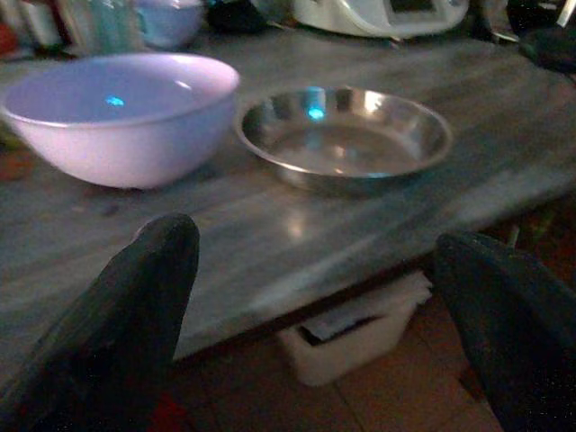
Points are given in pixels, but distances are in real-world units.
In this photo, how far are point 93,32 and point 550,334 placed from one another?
0.503 m

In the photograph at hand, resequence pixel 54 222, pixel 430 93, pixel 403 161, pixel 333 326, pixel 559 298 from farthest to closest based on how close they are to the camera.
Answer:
pixel 333 326, pixel 430 93, pixel 403 161, pixel 54 222, pixel 559 298

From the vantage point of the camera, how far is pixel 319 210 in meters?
0.228

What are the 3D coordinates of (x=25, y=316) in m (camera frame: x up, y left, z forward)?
(-0.046, 0.121, 0.166)

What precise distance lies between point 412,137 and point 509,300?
0.775ft

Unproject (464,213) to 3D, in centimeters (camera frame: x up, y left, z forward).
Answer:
(0.1, -10.7, 22.8)

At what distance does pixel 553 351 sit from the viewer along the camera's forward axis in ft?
0.199

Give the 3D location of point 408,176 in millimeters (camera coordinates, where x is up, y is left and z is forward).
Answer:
(24, -75, 236)

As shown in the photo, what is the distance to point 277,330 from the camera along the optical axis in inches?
7.18

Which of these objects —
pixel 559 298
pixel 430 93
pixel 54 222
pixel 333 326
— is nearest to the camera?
pixel 559 298

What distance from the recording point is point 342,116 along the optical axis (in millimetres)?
312

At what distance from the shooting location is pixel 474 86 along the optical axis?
1.371 feet

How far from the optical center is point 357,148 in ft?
0.929

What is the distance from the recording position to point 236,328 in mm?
169

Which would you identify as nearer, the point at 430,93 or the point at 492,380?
the point at 492,380

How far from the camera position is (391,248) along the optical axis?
204 millimetres

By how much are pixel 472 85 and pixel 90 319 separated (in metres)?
0.465

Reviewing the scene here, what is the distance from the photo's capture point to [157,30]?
0.519 meters

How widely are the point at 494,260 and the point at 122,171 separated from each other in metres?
0.200

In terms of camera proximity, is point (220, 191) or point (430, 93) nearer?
point (220, 191)

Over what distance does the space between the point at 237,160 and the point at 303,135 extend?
6.2cm

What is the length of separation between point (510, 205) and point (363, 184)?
0.322 ft

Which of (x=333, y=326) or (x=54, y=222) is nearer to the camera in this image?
(x=54, y=222)
